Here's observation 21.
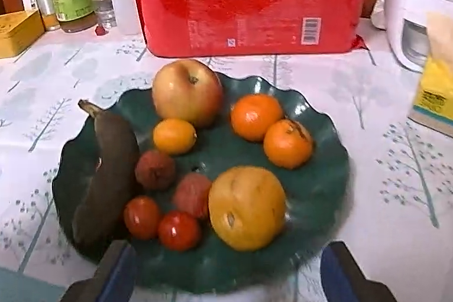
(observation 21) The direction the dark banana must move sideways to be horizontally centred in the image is right.
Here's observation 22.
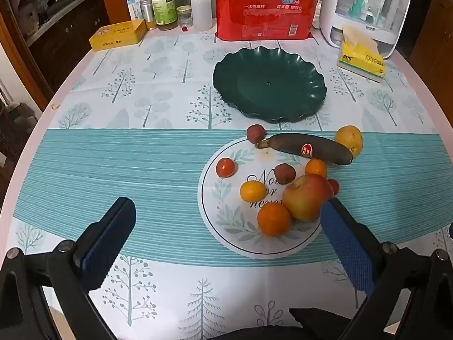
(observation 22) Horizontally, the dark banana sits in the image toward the right.
